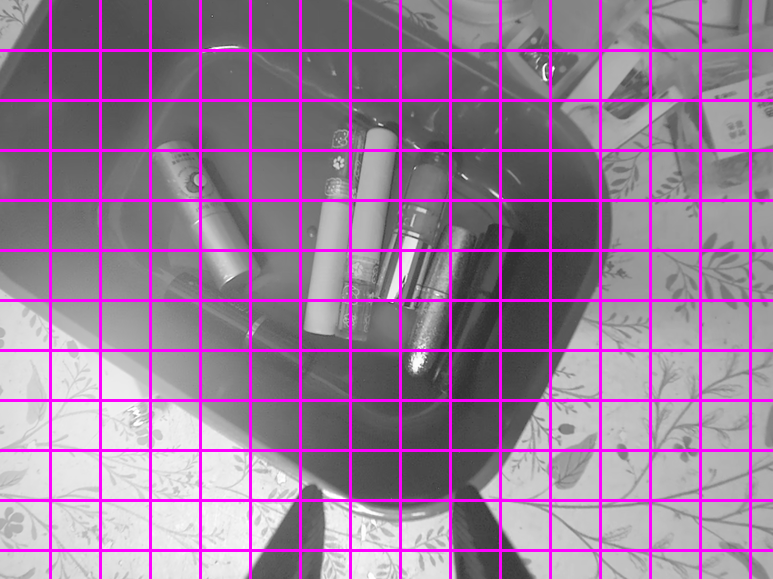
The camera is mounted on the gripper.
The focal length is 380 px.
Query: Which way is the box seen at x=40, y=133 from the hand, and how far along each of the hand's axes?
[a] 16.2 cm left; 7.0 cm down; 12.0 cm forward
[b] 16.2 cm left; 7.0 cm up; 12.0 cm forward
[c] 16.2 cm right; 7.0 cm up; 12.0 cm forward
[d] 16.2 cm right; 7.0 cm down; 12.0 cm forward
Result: b
